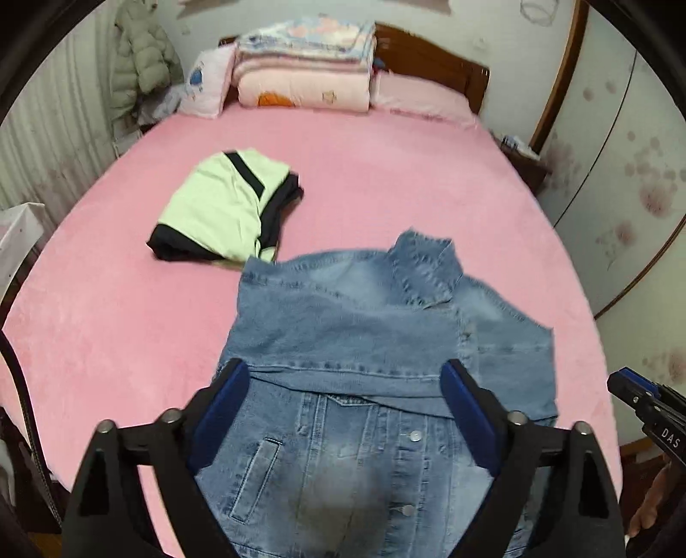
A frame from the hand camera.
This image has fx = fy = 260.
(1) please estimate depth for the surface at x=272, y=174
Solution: 20.9 inches.
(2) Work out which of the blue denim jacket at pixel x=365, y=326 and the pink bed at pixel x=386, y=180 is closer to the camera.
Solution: Going with the blue denim jacket.
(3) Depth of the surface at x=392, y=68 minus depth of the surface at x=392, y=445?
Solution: The surface at x=392, y=68 is 33.4 inches farther back.
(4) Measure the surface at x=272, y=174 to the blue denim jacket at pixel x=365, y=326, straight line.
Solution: Looks like 15.2 inches.
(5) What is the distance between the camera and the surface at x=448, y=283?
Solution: Looks like 18.6 inches.
